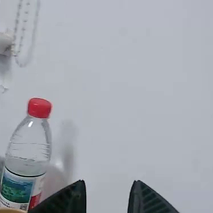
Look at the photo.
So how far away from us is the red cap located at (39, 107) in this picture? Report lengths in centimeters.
32.1 cm

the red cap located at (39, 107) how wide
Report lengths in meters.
0.029 m

